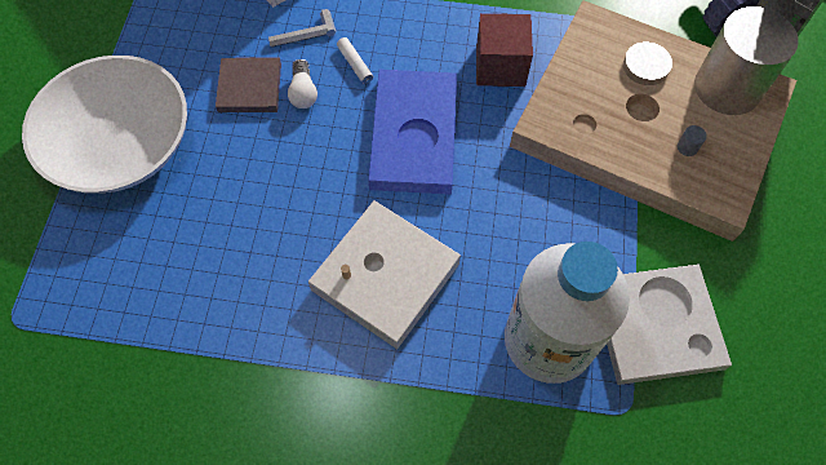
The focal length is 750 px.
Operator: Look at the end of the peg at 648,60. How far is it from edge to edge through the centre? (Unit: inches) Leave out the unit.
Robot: 1.4
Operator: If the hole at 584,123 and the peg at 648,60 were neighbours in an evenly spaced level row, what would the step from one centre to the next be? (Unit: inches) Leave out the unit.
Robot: 3.0
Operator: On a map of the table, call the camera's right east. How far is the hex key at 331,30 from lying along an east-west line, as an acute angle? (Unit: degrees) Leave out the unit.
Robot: 16
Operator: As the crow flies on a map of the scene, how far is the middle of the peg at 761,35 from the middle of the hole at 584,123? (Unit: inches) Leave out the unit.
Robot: 4.7
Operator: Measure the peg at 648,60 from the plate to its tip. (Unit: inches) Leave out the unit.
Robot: 0.3
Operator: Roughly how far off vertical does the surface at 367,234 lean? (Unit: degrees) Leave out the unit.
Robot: 90
